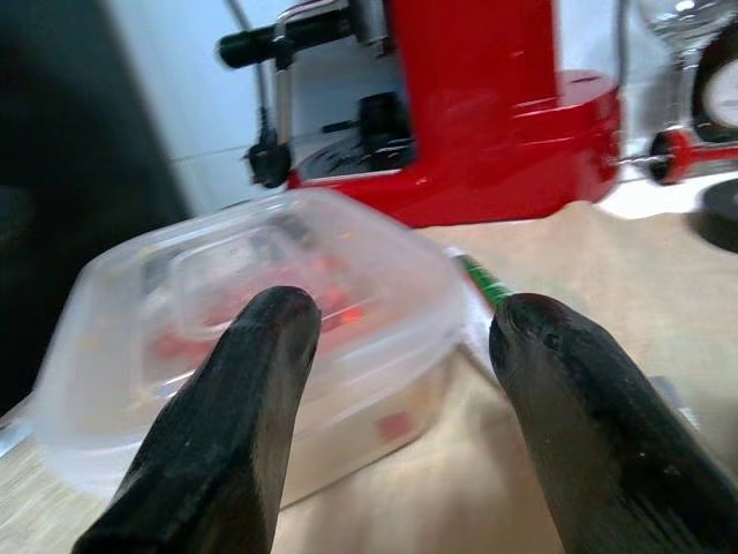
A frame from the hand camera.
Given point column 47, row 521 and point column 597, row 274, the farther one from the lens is point column 597, row 274.
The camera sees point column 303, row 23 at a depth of 15.4 in.
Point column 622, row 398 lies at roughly 2.4 in from the camera.
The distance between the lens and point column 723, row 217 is 9.4 in.
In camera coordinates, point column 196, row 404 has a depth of 2.5 in.
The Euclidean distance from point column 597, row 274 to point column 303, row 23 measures 12.2 in.
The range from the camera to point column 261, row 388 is 2.5 in.
